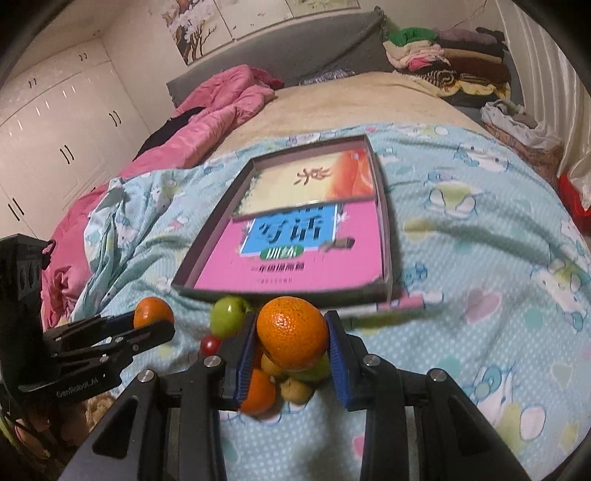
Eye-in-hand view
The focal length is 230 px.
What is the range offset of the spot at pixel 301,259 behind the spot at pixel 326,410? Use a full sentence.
From the viewpoint, the spot at pixel 301,259 is farther than the spot at pixel 326,410 by approximately 92 millimetres.
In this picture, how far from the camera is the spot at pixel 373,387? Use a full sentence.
The camera is separated from the spot at pixel 373,387 by 62 millimetres.
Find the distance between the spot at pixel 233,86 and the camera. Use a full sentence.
Looking through the camera, the spot at pixel 233,86 is about 1221 millimetres away.
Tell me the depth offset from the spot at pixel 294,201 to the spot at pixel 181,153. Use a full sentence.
Relative to the camera, the spot at pixel 181,153 is deeper than the spot at pixel 294,201 by 283 millimetres.
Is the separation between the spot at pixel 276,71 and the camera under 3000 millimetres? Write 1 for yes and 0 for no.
1
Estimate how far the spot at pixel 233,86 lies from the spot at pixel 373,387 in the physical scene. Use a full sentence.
Between the spot at pixel 373,387 and the spot at pixel 233,86, the distance is 1778 millimetres.
